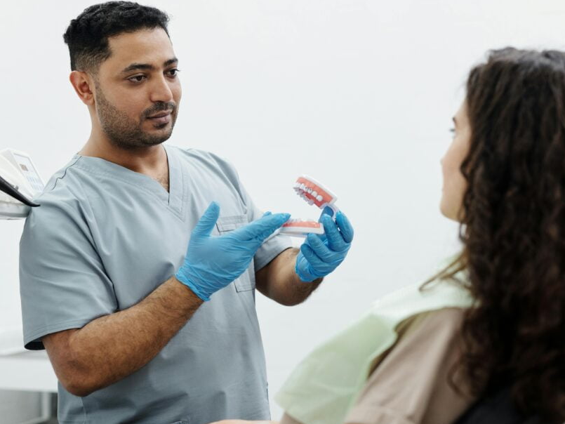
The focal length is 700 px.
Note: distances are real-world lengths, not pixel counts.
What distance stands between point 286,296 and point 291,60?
52.4 inches

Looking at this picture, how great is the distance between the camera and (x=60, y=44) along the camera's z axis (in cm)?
308

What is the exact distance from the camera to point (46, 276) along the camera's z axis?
1419mm

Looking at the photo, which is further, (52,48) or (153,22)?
(52,48)

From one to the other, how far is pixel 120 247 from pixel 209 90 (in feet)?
4.92

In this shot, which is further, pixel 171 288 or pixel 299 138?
pixel 299 138

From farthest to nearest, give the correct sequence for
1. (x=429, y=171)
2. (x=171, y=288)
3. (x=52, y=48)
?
(x=52, y=48)
(x=429, y=171)
(x=171, y=288)

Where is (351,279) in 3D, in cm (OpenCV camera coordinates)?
(26, 26, 269)

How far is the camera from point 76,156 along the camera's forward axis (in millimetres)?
1661

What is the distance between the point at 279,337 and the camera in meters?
2.78

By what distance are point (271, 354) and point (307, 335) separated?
0.17m

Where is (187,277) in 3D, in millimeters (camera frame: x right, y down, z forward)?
(-192, 133, 1404)

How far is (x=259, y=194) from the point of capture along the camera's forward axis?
2820mm

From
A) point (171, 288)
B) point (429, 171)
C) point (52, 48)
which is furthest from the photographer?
point (52, 48)

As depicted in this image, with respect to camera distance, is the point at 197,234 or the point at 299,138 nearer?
the point at 197,234

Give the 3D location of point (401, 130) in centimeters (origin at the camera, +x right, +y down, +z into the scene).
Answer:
(45, -31, 265)

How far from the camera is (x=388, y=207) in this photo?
8.71 feet

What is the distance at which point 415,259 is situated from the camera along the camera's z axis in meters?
2.63

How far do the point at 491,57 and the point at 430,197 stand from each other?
69.9 inches

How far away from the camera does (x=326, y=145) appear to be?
274cm

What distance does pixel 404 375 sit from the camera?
0.77 m

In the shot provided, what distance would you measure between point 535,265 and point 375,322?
21 centimetres

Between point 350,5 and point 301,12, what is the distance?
0.64 feet
